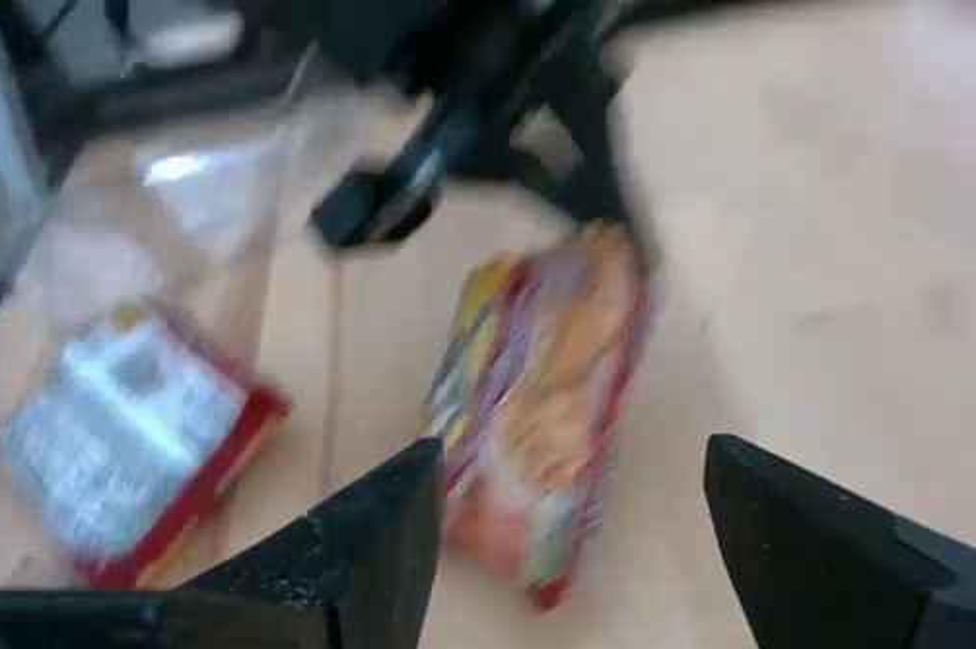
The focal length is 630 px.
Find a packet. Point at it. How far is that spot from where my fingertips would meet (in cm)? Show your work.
Where the fingertips would meet: pixel (574, 459), depth ≈ 10.9 cm
Packet: pixel (555, 309), depth ≈ 21.9 cm
Forward = object depth − fingertip depth = 21.9 − 10.9 = 11.0 cm
Right of the fingertips ≈ 0.4 cm
Down from the fingertips ≈ -3.3 cm
Total distance = √(forward² + right² + down²) = √(11.0² + 0.4² + (-3.3)²) = 11.5 cm
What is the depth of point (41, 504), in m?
0.265
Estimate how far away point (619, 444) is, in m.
0.275
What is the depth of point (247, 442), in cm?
27.8
